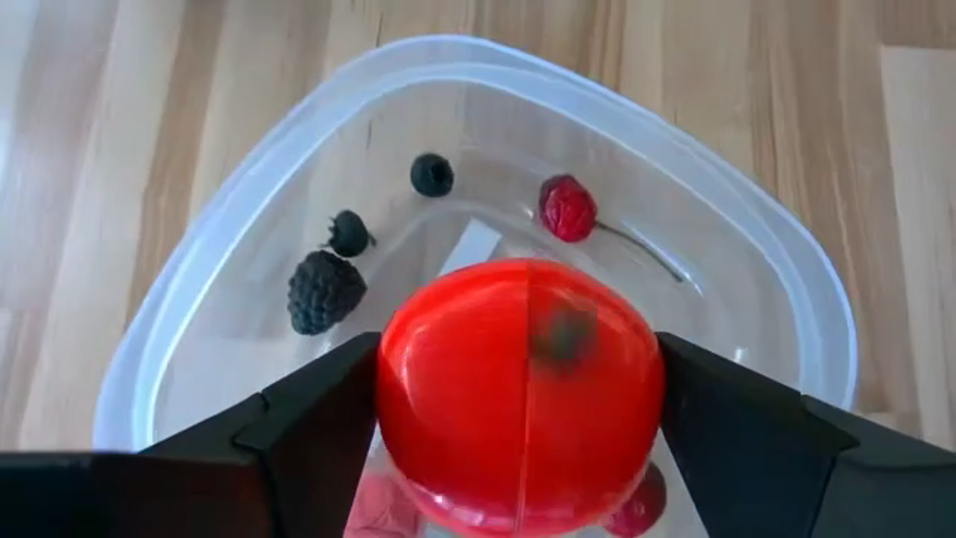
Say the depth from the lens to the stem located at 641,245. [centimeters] Close to 17.6cm.
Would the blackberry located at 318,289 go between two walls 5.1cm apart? yes
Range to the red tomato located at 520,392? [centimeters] It's roughly 8.2cm from the lens.
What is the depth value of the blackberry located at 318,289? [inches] Close to 6.0in.
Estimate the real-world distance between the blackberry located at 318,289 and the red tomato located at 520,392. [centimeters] Straight line: 9.3cm.
